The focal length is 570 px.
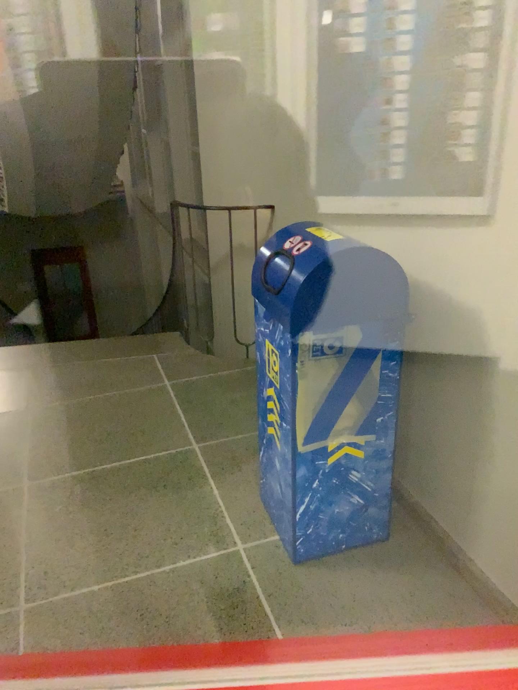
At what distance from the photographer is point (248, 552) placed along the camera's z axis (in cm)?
185

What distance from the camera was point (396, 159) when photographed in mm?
1926

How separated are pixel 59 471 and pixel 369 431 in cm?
135

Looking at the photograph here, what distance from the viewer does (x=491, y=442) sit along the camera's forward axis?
167 cm

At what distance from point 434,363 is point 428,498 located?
0.51 meters

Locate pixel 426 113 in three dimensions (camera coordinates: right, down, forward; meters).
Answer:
(0.51, -0.68, 1.73)

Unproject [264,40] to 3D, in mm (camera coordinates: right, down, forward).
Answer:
(33, -1511, 2920)

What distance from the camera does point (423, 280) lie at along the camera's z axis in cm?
190

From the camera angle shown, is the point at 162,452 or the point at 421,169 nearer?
the point at 162,452

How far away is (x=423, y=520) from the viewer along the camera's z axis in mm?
2104

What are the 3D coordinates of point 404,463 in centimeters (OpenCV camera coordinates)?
(55, 47, 214)

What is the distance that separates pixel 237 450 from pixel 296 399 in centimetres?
76

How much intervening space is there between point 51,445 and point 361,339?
1602 mm

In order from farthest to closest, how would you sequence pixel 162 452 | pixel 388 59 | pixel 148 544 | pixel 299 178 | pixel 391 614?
pixel 388 59
pixel 391 614
pixel 148 544
pixel 162 452
pixel 299 178

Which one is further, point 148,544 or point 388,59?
point 388,59

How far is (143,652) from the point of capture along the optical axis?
1.57ft

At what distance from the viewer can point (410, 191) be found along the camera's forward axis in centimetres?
189

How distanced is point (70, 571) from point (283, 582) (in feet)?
2.31

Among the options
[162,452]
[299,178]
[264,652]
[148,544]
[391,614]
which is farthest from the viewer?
[391,614]

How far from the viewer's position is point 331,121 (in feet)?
7.58

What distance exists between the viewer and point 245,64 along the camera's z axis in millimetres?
3207

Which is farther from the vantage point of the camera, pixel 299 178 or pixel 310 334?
pixel 310 334

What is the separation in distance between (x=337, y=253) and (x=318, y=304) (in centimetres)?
55
